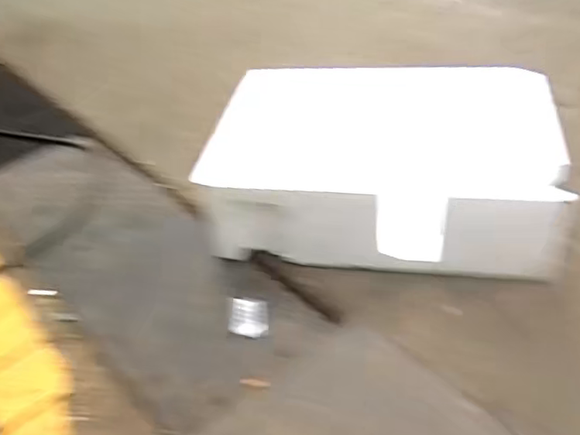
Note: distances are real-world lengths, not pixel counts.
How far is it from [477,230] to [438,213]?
0.083m

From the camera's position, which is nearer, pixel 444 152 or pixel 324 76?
pixel 444 152

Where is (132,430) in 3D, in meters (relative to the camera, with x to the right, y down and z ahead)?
(-0.315, 0.425, 1.152)

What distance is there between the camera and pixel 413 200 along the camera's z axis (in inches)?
45.69

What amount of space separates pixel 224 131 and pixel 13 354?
2.178 feet

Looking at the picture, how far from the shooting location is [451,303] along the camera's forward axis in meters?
1.153

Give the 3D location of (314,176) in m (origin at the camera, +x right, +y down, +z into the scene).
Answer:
(0.053, -0.086, 1.223)

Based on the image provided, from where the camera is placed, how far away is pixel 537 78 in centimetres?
141.7

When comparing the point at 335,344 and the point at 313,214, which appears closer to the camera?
the point at 335,344

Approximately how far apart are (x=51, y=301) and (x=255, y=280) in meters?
0.488

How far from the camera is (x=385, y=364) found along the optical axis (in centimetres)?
100.3

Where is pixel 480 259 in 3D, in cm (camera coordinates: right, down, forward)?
(37.5, 8.3, 113.4)

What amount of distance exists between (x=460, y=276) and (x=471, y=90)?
52.8 centimetres

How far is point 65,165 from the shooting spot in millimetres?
1688

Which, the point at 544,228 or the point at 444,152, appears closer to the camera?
the point at 544,228

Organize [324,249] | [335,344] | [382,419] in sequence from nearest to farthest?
[382,419]
[335,344]
[324,249]

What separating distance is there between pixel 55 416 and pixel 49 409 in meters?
0.023

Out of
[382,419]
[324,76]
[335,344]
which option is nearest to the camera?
[382,419]

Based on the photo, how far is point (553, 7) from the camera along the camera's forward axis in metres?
2.382

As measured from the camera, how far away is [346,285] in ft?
4.001

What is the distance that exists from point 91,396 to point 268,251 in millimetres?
480

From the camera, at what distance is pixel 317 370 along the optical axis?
3.358ft

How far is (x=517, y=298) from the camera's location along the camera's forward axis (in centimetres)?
109.8
